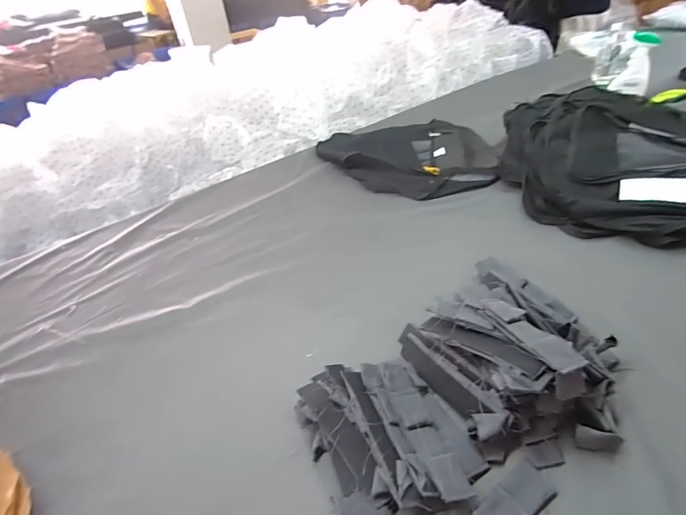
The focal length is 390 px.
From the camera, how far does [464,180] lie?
1.08 m

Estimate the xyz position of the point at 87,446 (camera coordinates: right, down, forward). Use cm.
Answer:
(-40.0, 29.5, 61.0)

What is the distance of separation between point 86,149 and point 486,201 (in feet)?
5.76

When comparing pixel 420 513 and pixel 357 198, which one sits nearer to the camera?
pixel 420 513

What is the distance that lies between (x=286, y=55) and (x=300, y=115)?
3.093 ft

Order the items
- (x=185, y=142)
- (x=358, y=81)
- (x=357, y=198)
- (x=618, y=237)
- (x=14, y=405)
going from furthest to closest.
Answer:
(x=185, y=142), (x=358, y=81), (x=357, y=198), (x=618, y=237), (x=14, y=405)

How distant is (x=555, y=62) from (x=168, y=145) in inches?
78.06

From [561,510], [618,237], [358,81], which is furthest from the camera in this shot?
[358,81]

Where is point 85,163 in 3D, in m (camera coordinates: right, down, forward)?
(-1.160, -0.423, 1.752)

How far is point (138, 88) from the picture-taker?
191.3 centimetres

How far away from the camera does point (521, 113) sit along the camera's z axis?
118.3 cm

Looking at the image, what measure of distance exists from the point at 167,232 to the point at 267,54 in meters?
1.49

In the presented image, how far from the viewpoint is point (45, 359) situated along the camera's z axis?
2.474 ft

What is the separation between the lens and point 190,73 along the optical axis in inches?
80.21

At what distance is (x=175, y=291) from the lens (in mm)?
902

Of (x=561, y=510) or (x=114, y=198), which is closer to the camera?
(x=561, y=510)

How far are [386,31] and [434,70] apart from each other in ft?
2.00

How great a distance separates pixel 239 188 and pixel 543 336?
36.34 inches

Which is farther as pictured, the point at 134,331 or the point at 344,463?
the point at 134,331

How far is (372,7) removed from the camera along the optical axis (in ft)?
7.56

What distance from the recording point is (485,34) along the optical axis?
209.5cm

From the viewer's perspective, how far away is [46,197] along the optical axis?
1.58 metres

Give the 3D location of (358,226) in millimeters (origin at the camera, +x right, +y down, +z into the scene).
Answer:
(40, -77, 982)
